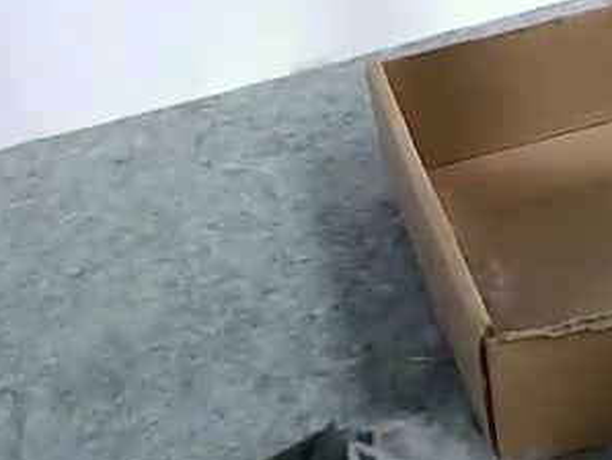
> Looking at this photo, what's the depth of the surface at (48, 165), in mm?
The estimated depth of the surface at (48, 165) from the camera is 448 mm.
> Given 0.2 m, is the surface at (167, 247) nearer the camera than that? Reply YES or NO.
NO.
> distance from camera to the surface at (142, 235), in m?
In camera coordinates, the surface at (142, 235) has a depth of 0.379 m.
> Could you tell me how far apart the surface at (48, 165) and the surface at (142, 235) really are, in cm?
The actual distance between the surface at (48, 165) and the surface at (142, 235) is close to 9.3 cm.
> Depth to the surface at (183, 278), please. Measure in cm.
The camera sees the surface at (183, 278) at a depth of 34.8 cm.
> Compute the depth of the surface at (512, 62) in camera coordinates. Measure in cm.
The depth of the surface at (512, 62) is 33.7 cm.
